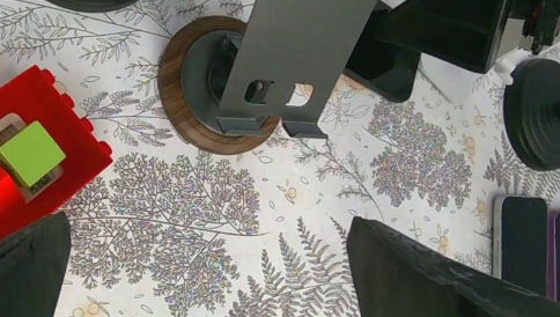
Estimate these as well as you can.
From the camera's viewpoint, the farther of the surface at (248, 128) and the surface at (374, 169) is the surface at (374, 169).
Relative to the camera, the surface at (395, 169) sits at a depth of 423 millimetres.
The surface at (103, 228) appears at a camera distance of 286 millimetres.
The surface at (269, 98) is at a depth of 279 millimetres.
